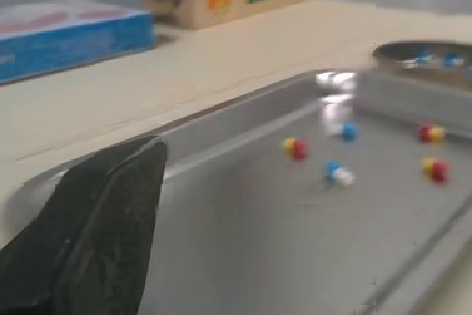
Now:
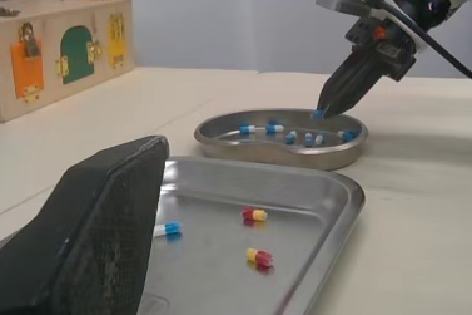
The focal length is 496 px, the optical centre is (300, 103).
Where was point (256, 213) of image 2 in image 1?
[433, 131]
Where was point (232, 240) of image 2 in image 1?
[405, 151]
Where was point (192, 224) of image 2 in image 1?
[364, 131]
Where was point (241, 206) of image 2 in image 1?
[416, 123]
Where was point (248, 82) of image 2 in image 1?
[425, 20]
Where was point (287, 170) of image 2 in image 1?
[470, 94]
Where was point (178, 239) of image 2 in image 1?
[353, 140]
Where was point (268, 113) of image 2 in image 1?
[447, 46]
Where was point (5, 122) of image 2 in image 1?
[197, 29]
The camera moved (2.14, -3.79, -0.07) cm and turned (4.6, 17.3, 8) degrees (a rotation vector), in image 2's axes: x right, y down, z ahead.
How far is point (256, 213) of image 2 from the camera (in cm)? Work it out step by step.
Same point in image 1: (433, 131)
Lens distortion: small
Corrected for the turn = (433, 131) rotated by (-4.6, -17.3, -8) degrees = (286, 162)
Shift in y = 162 - 213 = -51 px
Pixels from centre = 162 - 103 = 59 px
Depth = (focal length * move down - pixels from centre * move ahead) / shift = (496 * (-3.79) - 59 * (-0.07)) / (-51) = (-1879.84 - (-4.13)) / (-51) = -1875.71 / (-51) = 36.8 cm
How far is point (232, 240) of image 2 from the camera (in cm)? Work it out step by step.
Same point in image 1: (405, 151)
Lens distortion: small
Corrected for the turn = (405, 151) rotated by (-4.6, -17.3, -8) degrees = (263, 186)
Shift in y = 186 - 240 = -54 px
Pixels from centre = 186 - 103 = 83 px
Depth = (focal length * move down - pixels from centre * move ahead) / shift = (496 * (-3.79) - 83 * (-0.07)) / (-54) = (-1879.84 - (-5.81)) / (-54) = -1874.03 / (-54) = 34.7 cm
